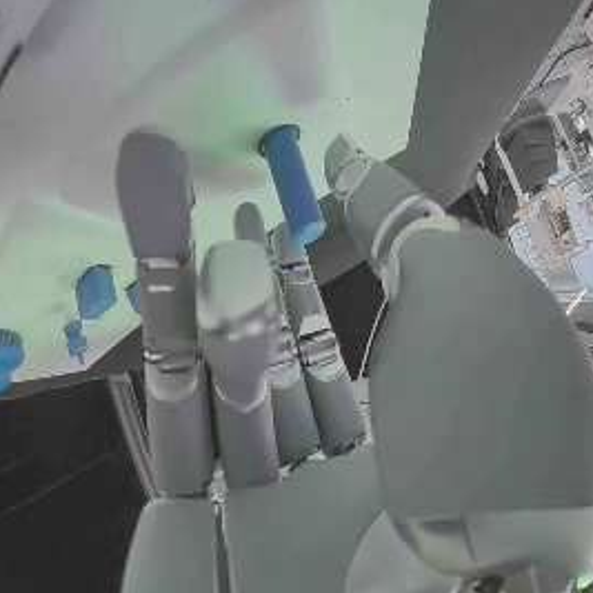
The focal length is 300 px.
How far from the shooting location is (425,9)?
97mm

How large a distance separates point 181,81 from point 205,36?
0.050 ft

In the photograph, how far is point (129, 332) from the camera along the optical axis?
0.290m

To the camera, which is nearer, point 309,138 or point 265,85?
point 265,85

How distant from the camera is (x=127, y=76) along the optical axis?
0.249 ft

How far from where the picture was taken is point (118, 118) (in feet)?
0.286

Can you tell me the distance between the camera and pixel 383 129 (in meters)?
0.178

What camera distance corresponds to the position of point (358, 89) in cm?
13.2

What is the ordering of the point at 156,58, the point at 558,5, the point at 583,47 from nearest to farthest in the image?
the point at 156,58
the point at 558,5
the point at 583,47

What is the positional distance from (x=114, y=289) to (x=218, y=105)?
0.331 feet

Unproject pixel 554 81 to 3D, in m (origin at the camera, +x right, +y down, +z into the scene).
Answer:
(1.308, -0.936, 1.013)

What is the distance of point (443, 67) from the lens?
139 mm

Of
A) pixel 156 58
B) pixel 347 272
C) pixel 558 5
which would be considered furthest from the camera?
pixel 347 272

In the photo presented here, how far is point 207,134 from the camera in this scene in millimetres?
114

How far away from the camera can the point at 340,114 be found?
0.143 m

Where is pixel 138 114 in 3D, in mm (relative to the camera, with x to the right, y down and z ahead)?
(-56, -47, 90)

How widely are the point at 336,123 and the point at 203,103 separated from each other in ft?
0.250

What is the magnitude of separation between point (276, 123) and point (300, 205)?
3.4cm

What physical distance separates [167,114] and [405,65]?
0.113m

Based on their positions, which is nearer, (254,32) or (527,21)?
(254,32)

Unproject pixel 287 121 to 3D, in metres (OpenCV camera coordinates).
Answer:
(-0.006, -0.063, 0.129)

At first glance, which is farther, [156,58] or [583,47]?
[583,47]

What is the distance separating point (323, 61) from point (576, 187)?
380.3cm
